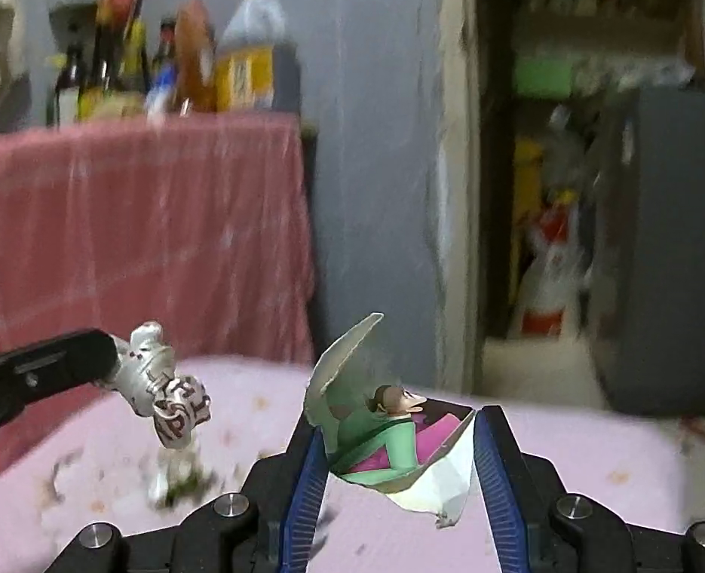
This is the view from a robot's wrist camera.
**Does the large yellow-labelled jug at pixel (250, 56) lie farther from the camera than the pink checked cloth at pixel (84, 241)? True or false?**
True.

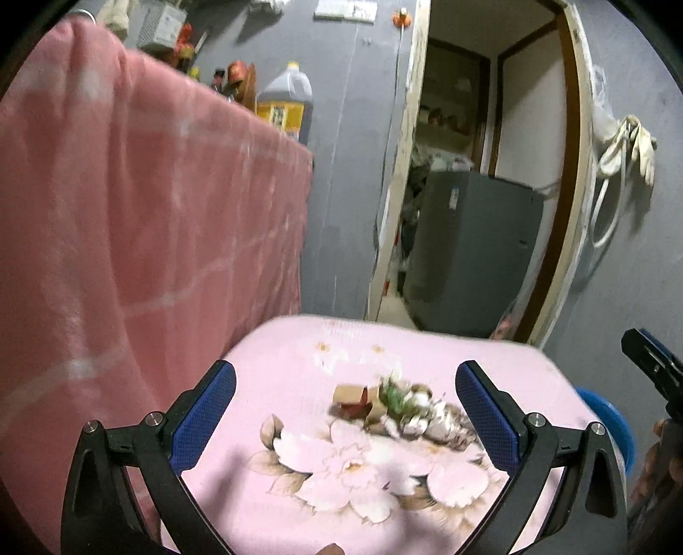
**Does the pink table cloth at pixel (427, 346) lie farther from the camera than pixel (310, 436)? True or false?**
True.

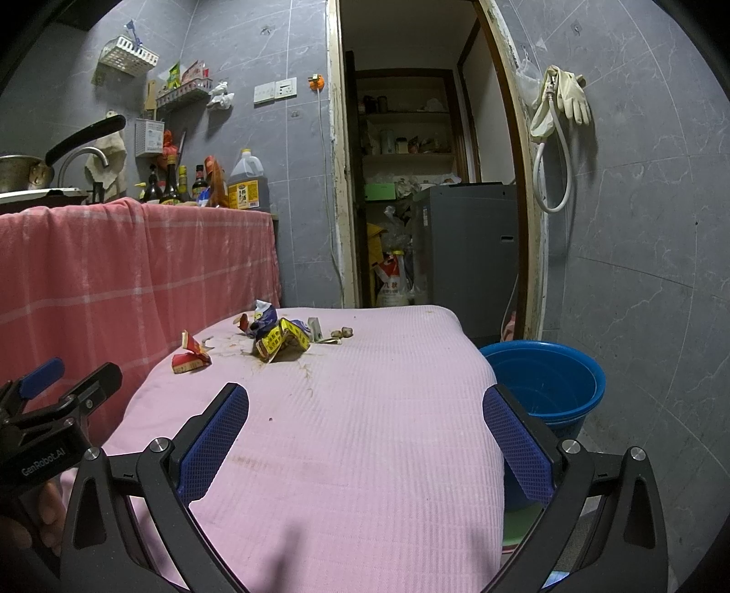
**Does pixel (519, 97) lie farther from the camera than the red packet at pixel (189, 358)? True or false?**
True.

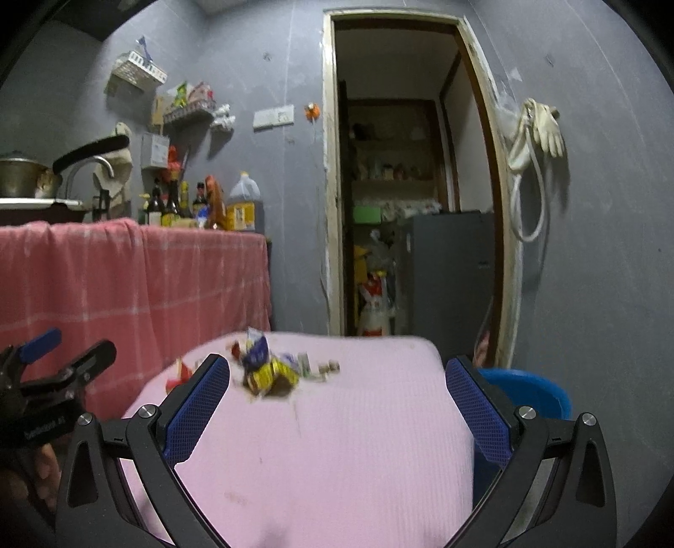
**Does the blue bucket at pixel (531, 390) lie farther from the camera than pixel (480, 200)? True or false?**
False.

